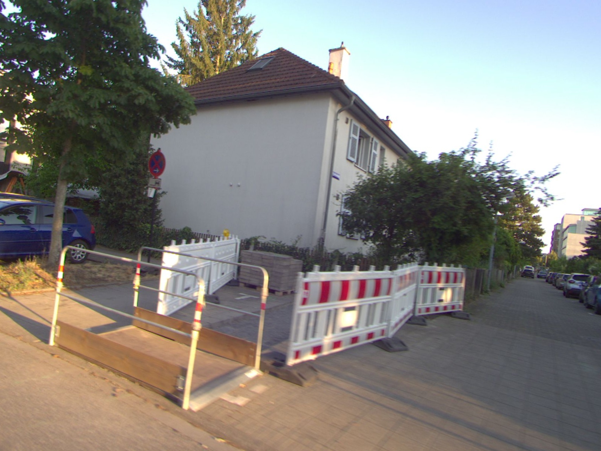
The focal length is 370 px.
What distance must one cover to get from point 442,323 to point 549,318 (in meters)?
5.79

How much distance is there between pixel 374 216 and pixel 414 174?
131 centimetres

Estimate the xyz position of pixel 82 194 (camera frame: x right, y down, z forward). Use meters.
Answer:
(-13.27, -1.78, 22.23)

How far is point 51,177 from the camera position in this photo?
16942mm

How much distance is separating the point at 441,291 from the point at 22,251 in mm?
9527

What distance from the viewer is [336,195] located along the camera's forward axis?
12.7 meters

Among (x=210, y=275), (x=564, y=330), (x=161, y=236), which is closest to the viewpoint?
(x=210, y=275)

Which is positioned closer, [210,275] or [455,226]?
[210,275]

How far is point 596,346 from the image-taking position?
7421 millimetres

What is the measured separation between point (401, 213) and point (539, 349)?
3.72 m

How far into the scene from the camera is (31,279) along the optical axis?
6596 millimetres

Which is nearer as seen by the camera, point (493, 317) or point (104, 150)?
point (104, 150)

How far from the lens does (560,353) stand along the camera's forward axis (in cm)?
646

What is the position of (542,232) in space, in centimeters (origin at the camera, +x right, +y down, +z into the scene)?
(3747, 111, 5830)

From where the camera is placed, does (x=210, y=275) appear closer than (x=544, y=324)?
Yes

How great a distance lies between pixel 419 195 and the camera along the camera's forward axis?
824 cm

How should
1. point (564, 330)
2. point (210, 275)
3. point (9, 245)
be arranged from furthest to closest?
1. point (564, 330)
2. point (9, 245)
3. point (210, 275)

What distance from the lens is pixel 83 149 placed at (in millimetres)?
8474

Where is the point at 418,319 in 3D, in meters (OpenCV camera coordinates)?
(2.32, 1.79, 7.32)

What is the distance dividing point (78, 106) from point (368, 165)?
10.5 meters

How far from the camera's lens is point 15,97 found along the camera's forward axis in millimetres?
7268

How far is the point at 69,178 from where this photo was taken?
7.38m

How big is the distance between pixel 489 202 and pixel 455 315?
276 centimetres
